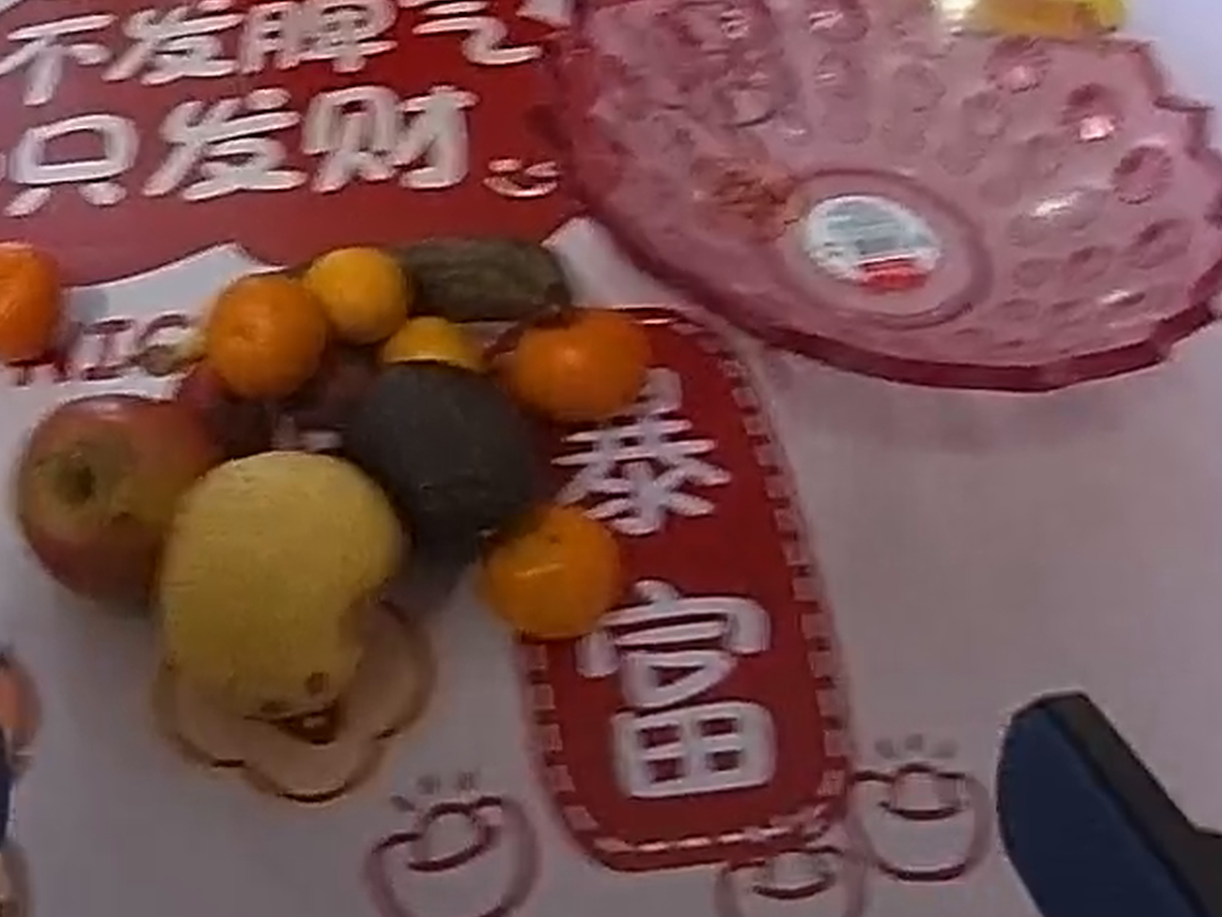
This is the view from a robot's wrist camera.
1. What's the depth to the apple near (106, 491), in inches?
12.8in, roughly.
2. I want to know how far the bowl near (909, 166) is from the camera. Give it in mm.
Roughly 492mm from the viewpoint.
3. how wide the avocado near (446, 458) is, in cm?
4.5cm
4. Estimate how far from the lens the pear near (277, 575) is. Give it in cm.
Around 29.4cm.
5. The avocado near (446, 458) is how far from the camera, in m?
Around 0.325m.
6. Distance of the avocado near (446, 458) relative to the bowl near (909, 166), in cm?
I'd say 27.8cm.
